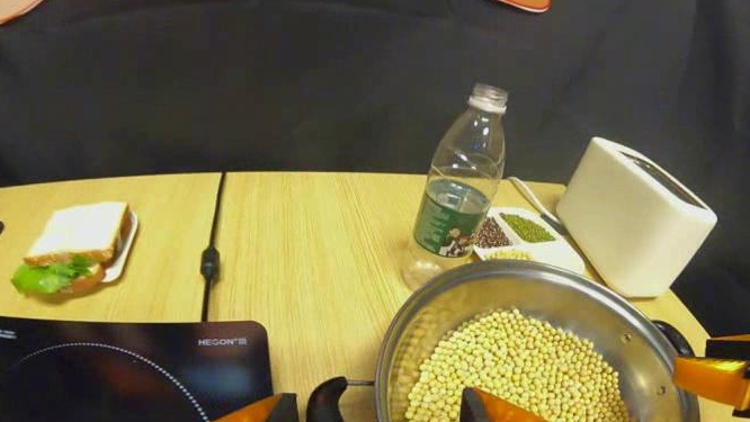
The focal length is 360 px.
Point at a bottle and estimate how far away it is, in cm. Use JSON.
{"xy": [464, 178], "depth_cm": 26.7}
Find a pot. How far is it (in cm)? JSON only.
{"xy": [479, 287], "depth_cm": 27.7}
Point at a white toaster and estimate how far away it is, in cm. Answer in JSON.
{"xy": [644, 251], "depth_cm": 34.5}
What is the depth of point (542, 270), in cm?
28.9
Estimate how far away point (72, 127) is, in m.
0.372
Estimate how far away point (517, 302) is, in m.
0.296
